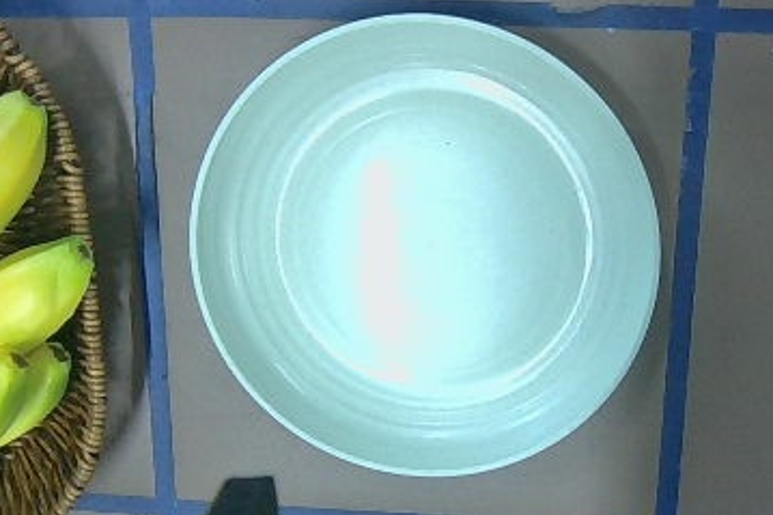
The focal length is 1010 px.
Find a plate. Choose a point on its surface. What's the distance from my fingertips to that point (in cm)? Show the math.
Where the fingertips would meet: at (580, 496), depth ≈ 15.9 cm
Plate: at (427, 220), depth ≈ 43.5 cm
Forward = object depth - fingertip depth = 43.5 - 15.9 = 27.6 cm
Right of the fingertips ≈ -4.6 cm
Down from the fingertips ≈ -5.2 cm
Total distance = √(forward² + right² + down²) = √(27.6² + (-4.6)² + (-5.2)²) = 28.5 cm
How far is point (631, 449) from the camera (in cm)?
46.3
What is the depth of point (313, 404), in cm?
44.5
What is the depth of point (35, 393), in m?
0.415
